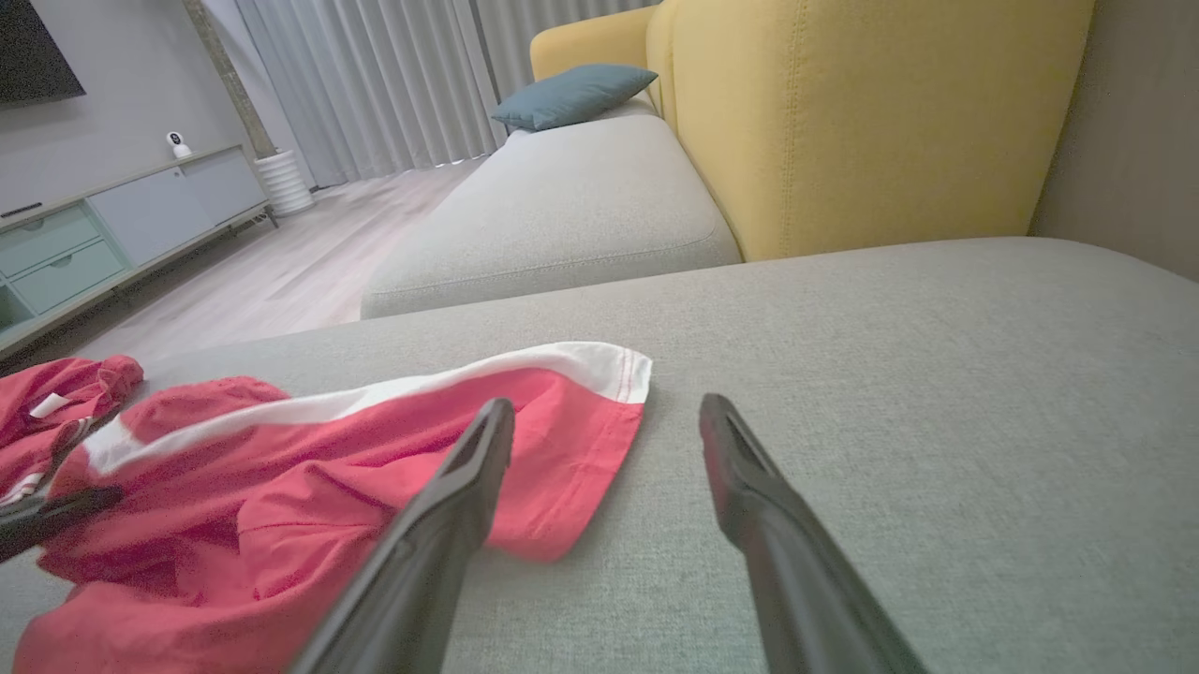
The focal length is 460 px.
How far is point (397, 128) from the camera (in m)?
3.50
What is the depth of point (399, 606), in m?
0.06
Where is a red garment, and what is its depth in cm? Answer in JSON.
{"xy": [218, 476], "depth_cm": 22.7}
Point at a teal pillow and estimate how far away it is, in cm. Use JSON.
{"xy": [559, 101], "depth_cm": 151.3}
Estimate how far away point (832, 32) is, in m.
0.41
